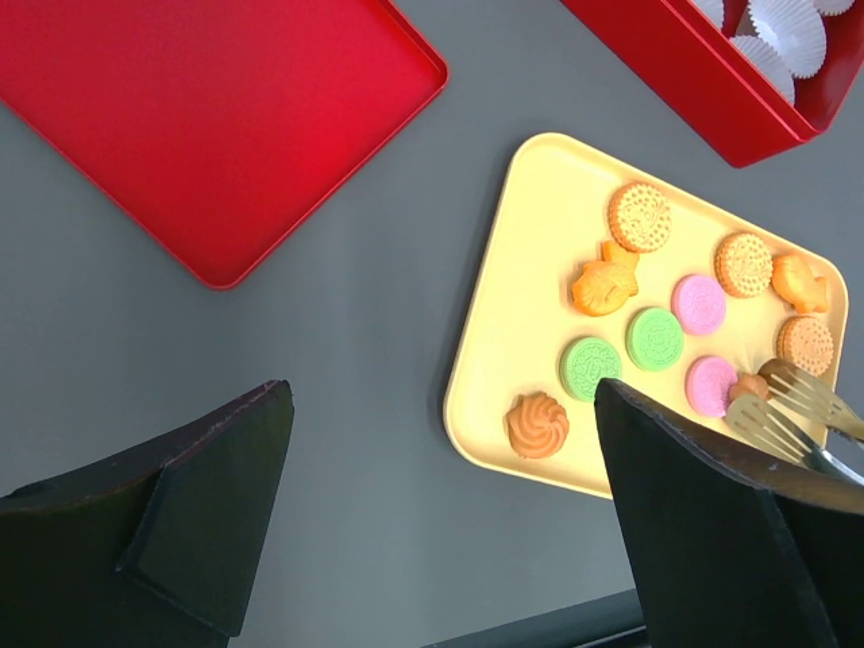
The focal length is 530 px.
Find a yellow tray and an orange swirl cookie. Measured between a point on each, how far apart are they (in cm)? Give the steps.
Yellow tray: at (550, 228), depth: about 35.2 cm
Orange swirl cookie: at (537, 425), depth: about 32.9 cm
Offset across the image: about 12.8 cm
Depth offset = 35.2 - 32.9 = 2.3 cm
Straight-line distance = sqrt(offset across the image^2 + depth offset^2) = sqrt(12.8^2 + 2.3^2) = 13.0 cm
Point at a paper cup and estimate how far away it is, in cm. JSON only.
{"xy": [790, 26], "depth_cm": 40.3}
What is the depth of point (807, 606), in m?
0.063
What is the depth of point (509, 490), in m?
0.336
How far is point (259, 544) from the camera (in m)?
0.125
